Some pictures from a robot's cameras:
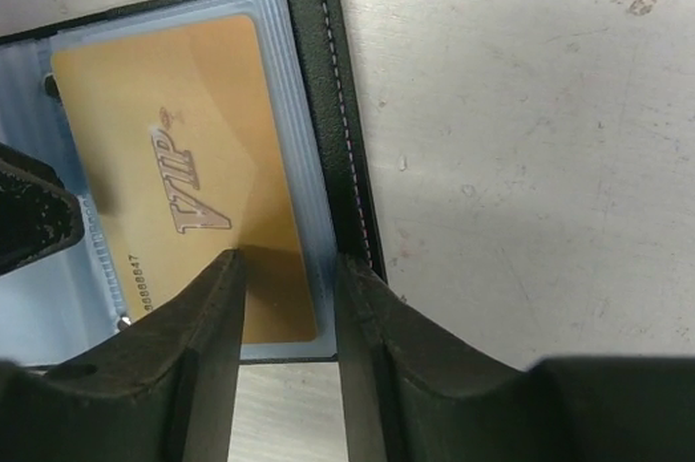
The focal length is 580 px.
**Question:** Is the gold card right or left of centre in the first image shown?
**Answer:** left

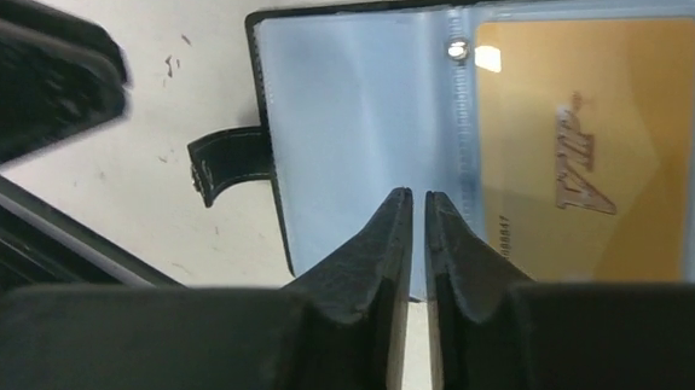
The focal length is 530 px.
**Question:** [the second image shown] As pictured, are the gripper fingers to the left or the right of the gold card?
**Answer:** left

